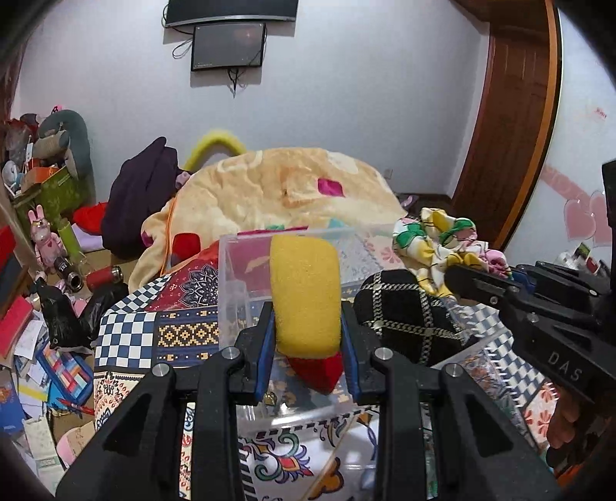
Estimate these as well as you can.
Question: Point to a yellow sponge, then give the depth in centimetres.
Answer: (305, 292), 11.0 centimetres

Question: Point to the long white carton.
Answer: No long white carton in view, so I can't say.

Question: how far away is the scrunchie at (439, 242) from the camera in this shot
(in centimetres) Tell me briefly.
Answer: 13.9 centimetres.

